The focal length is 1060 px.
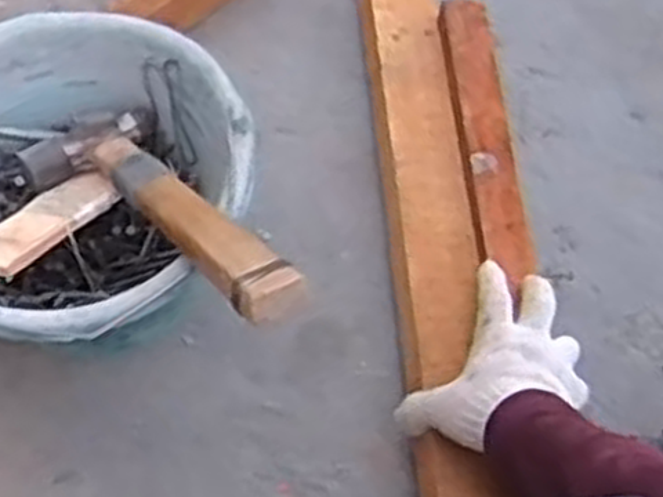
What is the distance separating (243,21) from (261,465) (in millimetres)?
439

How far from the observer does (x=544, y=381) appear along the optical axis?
0.727 metres

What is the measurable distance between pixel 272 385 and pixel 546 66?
0.401 metres

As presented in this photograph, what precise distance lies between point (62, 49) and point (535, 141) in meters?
0.421

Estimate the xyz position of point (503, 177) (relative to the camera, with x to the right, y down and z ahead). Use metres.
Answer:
(0.142, -0.059, 0.873)

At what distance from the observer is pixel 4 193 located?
2.714 ft

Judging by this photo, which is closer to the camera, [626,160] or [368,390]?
[368,390]

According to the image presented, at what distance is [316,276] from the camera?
0.891 metres

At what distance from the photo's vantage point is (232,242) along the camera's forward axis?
661 millimetres

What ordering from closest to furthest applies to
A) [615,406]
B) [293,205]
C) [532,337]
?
[532,337], [615,406], [293,205]

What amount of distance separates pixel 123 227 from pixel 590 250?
0.397 m

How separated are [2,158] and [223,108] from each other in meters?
0.199

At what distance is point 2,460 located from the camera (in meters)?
0.808

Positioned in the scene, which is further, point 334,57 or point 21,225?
point 334,57

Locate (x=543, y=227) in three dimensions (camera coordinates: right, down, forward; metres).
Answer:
(0.185, -0.019, 0.922)

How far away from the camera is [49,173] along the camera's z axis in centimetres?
80.0

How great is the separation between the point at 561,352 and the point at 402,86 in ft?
0.962

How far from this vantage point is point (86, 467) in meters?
0.807

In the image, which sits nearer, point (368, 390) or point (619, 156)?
point (368, 390)

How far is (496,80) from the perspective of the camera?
931mm

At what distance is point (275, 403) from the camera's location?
33.10 inches

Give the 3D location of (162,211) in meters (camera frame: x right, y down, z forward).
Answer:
(-0.114, -0.024, 0.712)

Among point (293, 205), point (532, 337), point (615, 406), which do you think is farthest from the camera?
point (293, 205)
